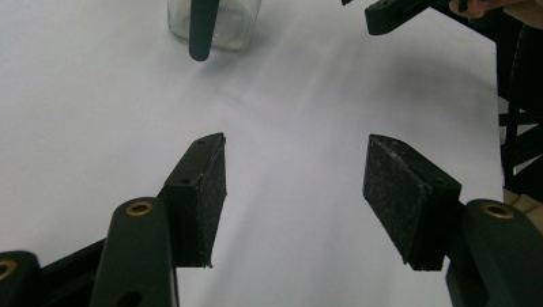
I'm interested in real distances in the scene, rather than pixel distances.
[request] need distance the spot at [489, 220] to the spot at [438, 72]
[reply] Around 32 cm
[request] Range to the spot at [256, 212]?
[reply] Around 20 cm
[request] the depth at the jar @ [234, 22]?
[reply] Around 24 cm
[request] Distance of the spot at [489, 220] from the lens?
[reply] Around 7 cm
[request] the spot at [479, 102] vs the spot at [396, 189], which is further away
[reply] The spot at [479, 102]
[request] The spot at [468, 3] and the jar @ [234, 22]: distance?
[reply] Around 19 cm
